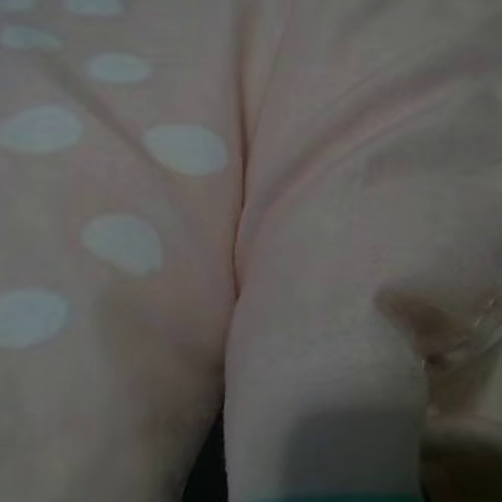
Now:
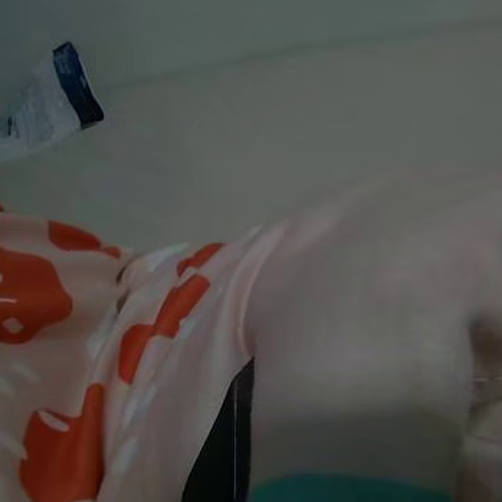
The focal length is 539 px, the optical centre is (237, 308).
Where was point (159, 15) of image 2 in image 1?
out of view
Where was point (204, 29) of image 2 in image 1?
out of view
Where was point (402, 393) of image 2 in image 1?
moved
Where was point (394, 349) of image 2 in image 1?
moved
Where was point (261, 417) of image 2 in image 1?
on the gripper
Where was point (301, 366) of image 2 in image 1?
moved
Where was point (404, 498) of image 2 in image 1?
on the gripper
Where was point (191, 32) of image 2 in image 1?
out of view
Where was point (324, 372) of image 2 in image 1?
moved
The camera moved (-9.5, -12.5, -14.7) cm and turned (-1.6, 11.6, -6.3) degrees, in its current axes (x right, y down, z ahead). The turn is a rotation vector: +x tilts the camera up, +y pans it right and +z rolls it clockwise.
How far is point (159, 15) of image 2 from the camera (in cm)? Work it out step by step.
Match in image 1: out of view, so can't triangulate
Depth: about 86.0 cm
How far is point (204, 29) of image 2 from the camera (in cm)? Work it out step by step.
Match in image 1: out of view, so can't triangulate
Depth: about 87.1 cm
